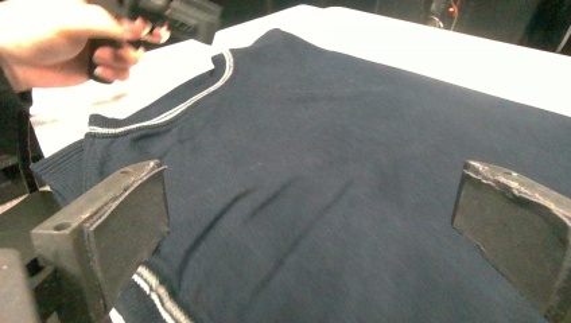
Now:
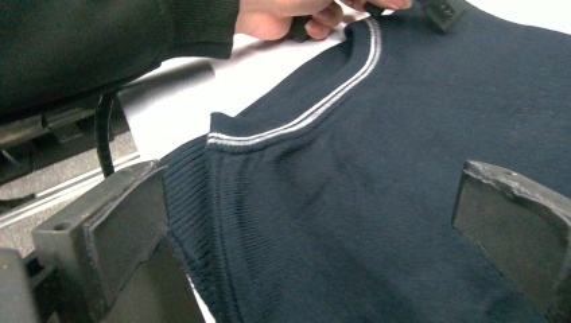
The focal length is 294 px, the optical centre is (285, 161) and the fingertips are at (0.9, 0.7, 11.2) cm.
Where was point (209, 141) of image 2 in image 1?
[85, 132]
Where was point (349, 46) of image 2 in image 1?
[213, 70]
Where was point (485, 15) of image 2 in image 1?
[307, 44]
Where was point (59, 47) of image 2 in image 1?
out of view
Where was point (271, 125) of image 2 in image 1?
[136, 121]
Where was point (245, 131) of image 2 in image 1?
[114, 124]
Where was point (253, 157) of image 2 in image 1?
[117, 140]
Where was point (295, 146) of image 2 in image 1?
[151, 132]
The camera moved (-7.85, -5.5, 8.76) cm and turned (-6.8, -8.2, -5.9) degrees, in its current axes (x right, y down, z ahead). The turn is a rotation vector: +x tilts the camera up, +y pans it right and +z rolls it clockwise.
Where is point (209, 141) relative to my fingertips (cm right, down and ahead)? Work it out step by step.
In image 1: (85, 132)
Lens distortion: small
Without the rotation = (85, 132) rotated by (6.8, 8.2, 5.9) degrees = (143, 83)
Disparity in x = 143 - 209 = -66 px
Pixels from centre = 143 - 285 = -142 px
Depth = (focal length × move right - pixels from centre × move ahead) / disparity = (294 × (-7.85) - (-142) × 8.76) / (-66) = (-2307.9 - (-1243.92)) / (-66) = -1063.98 / (-66) = 16.1 cm
Right of the camera = (x - centre x) × depth / focal length = (209 - 285) × 16.1 / 294 = -4.2 cm
Down from the camera = (y - centre y) × depth / focal length = (141 - 161) × 16.1 / 294 = -1.1 cm
Offset = (right, down, depth) - fingertips = (-4.2, -1.1, 16.1) - (0.9, 0.7, 11.2) = (-5.1, -1.8, 4.9) cm
Would the fingertips close on that exact spot? no
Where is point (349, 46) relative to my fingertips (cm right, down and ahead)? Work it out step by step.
In image 1: (213, 70)
Lens distortion: small
Without the rotation = (213, 70) rotated by (6.8, 8.2, 5.9) degrees = (266, 28)
Disparity in x = 266 - 349 = -83 px
Pixels from centre = 266 - 285 = -19 px
Depth = (focal length × move right - pixels from centre × move ahead) / disparity = (294 × (-7.85) - (-19) × 8.76) / (-83) = (-2307.9 - (-166.44)) / (-83) = -2141.46 / (-83) = 25.8 cm
Right of the camera = (x - centre x) × depth / focal length = (349 - 285) × 25.8 / 294 = 5.6 cm
Down from the camera = (y - centre y) × depth / focal length = (46 - 161) × 25.8 / 294 = -10.1 cm
Offset = (right, down, depth) - fingertips = (5.6, -10.1, 25.8) - (0.9, 0.7, 11.2) = (4.7, -10.8, 14.6) cm
Would the fingertips close on that exact spot? no
